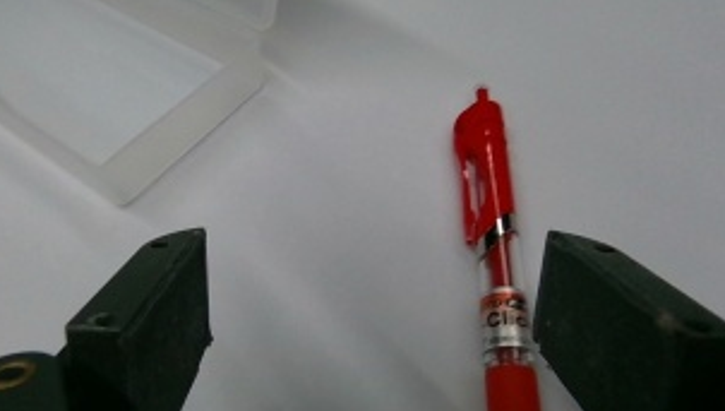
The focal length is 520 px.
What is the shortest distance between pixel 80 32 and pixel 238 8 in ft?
0.242

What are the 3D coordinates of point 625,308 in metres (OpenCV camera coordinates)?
(0.037, 0.015, 0.076)

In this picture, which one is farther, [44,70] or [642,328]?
[44,70]

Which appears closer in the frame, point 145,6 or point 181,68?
point 181,68

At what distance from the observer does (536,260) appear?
149mm

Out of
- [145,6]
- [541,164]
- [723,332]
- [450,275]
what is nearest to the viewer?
[723,332]

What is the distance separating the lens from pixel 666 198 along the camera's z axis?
0.531ft

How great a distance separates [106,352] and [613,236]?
138 mm

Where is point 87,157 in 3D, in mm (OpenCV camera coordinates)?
(-90, -16, 165)

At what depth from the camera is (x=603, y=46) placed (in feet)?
0.662

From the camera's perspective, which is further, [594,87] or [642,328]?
[594,87]

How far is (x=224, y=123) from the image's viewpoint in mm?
174

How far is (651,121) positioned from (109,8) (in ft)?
0.689

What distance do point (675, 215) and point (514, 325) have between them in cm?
6.8

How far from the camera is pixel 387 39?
0.661 feet

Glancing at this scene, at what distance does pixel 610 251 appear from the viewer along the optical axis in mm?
89

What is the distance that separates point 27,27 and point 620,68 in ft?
0.751

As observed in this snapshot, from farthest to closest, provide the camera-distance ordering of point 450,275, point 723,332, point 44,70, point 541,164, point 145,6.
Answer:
point 145,6
point 44,70
point 541,164
point 450,275
point 723,332

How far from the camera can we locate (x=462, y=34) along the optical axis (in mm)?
204

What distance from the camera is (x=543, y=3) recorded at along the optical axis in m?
0.216

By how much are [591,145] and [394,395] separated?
103mm

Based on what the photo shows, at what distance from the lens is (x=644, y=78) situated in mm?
192

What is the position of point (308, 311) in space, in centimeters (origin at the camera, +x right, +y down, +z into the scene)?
(-1.4, 2.8, 13.7)
